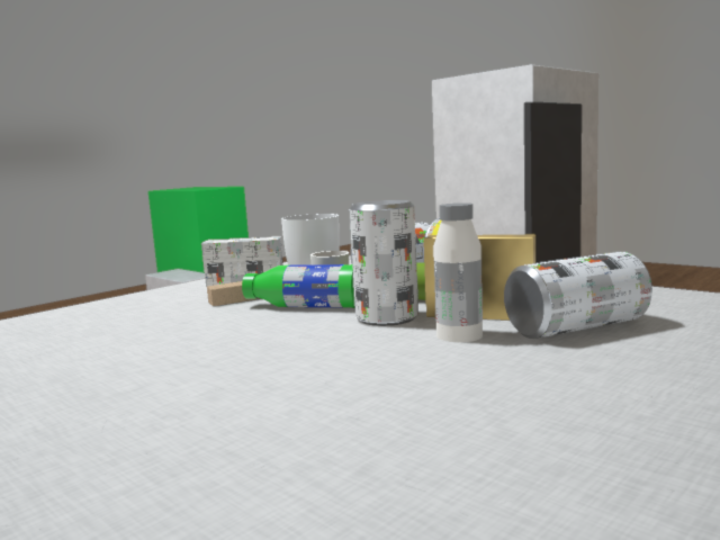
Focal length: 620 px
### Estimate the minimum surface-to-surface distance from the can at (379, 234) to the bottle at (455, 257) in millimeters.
45

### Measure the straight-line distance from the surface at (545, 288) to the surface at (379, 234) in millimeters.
167

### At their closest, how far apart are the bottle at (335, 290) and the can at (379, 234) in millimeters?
16

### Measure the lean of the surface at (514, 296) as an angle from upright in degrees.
0

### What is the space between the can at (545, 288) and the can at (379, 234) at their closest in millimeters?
94

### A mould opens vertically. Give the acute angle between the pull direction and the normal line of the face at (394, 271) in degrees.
90

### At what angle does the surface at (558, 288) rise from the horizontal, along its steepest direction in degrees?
60

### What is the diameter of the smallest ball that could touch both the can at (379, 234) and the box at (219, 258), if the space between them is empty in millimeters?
226

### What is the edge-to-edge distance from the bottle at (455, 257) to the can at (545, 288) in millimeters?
23

